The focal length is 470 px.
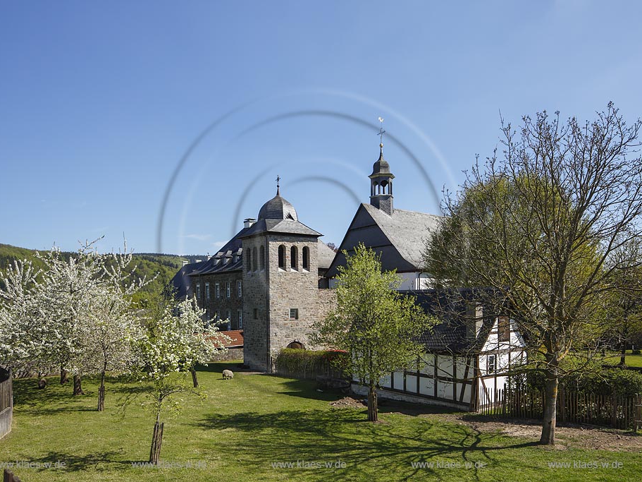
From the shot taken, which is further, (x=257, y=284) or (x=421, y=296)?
(x=257, y=284)

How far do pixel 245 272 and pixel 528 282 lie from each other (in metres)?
24.5

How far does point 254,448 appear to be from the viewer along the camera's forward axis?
15067mm

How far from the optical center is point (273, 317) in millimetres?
33341

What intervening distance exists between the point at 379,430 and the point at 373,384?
1.76m

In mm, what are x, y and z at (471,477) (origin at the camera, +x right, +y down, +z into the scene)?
(3965, 6217, 12411)

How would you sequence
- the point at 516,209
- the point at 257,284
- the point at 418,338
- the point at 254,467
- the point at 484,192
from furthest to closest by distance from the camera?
the point at 257,284, the point at 418,338, the point at 516,209, the point at 484,192, the point at 254,467

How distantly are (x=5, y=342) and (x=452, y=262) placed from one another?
66.2ft

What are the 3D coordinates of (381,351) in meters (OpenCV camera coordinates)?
(2.41, 4.41, 18.71)

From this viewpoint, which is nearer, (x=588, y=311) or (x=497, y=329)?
(x=588, y=311)

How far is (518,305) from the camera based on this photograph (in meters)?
15.1

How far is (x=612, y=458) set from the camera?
44.9ft

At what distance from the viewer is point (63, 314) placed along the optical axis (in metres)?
20.4

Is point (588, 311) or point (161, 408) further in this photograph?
point (588, 311)

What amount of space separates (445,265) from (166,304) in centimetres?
1711

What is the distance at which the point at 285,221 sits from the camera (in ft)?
114

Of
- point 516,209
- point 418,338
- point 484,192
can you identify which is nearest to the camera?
point 484,192

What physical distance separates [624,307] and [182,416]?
18.9 m

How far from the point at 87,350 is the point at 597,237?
65.8 feet

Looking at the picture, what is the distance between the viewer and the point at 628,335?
25.5 metres

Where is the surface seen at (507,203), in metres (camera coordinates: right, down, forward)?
(6.52, -1.31, 16.56)

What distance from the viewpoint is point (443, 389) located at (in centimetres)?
2173

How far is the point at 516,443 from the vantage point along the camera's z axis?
1554cm
